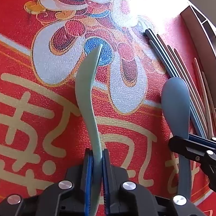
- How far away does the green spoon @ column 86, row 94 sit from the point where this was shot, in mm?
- About 123 mm from the camera.
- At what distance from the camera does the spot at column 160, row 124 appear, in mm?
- About 180 mm from the camera.
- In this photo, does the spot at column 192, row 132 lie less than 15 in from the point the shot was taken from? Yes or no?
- yes
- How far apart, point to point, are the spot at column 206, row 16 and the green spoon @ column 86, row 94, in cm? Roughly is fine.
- ~159 cm
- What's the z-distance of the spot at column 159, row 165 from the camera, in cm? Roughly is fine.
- Depth: 16 cm.
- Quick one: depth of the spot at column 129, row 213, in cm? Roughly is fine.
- It's 6 cm away.
